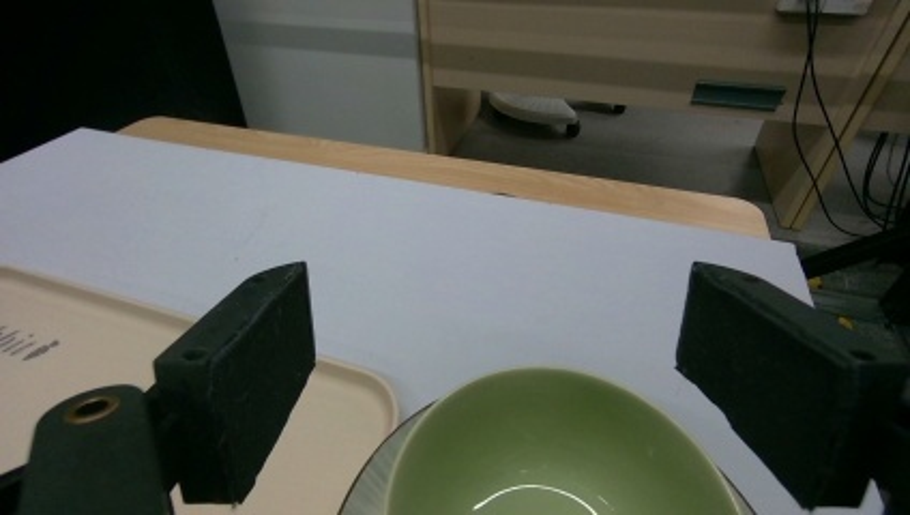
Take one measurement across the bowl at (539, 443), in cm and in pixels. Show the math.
Real size: about 10.7 cm
Edge pixels: (406, 440), (692, 440)
Size in pixels = 692 - 406 = 286 px
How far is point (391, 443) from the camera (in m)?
0.23
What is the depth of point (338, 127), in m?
1.62
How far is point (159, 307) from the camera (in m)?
0.32
